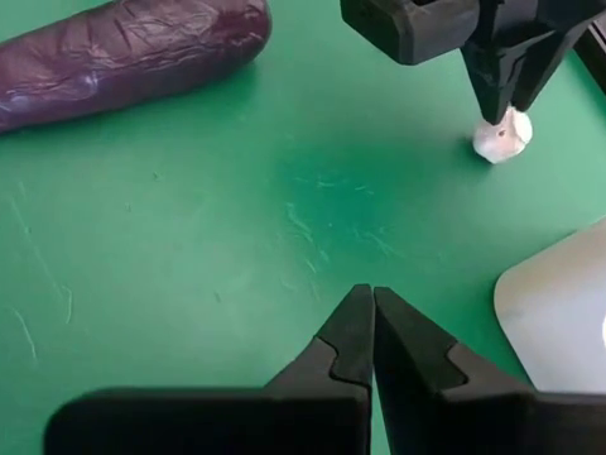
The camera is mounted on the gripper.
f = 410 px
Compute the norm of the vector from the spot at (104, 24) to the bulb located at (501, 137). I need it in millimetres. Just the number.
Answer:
210
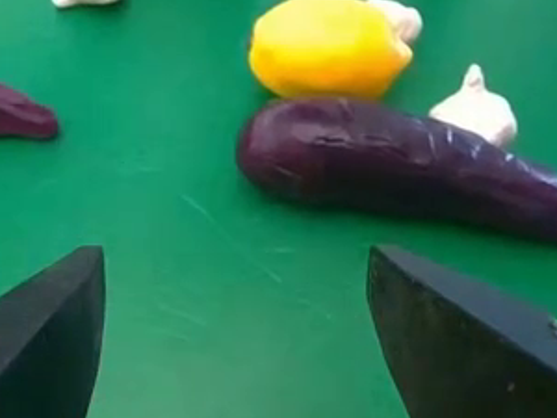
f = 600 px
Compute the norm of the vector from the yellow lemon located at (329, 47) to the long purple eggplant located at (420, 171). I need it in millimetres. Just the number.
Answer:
69
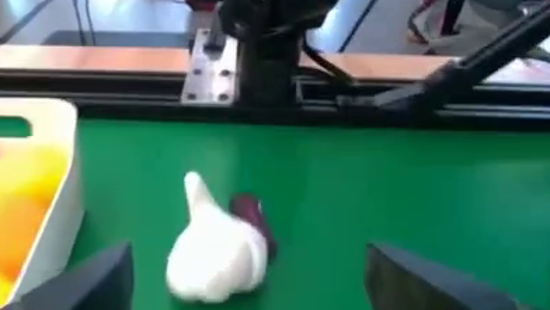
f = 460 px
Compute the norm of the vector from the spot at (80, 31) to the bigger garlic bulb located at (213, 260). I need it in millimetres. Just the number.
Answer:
2666
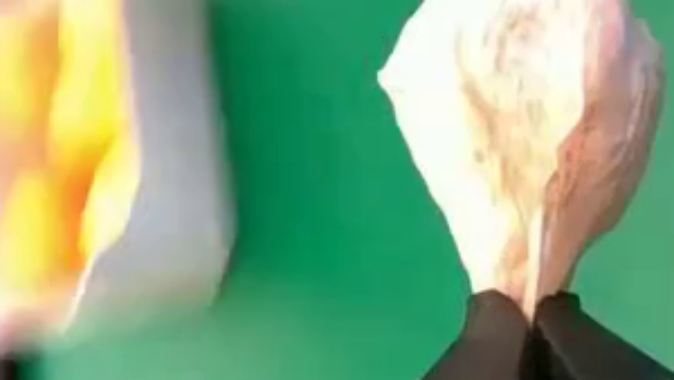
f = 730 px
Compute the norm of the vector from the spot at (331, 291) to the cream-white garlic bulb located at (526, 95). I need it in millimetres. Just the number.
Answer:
246
